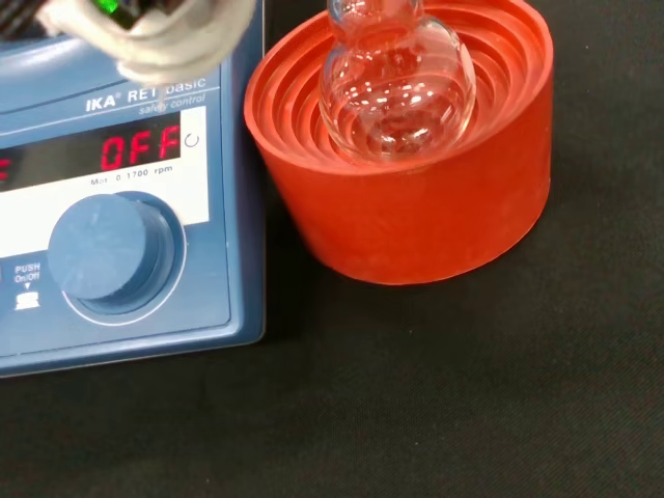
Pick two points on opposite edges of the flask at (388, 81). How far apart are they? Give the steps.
True size ≈ 4.7 cm
Edges: (320, 81), (474, 81)
Size in the image = 474 − 320 = 154 px
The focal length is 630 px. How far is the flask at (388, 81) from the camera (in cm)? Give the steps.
Distance = focal length × true size ÷ size in the image = 630 × 4.7 ÷ 154 = 19.2 cm
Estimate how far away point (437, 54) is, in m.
0.188
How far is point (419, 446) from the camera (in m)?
0.172
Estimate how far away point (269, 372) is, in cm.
19.6
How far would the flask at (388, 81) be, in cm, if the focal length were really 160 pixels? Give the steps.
Distance = focal length × true size ÷ size in the image = 160 × 4.7 ÷ 154 = 4.9 cm
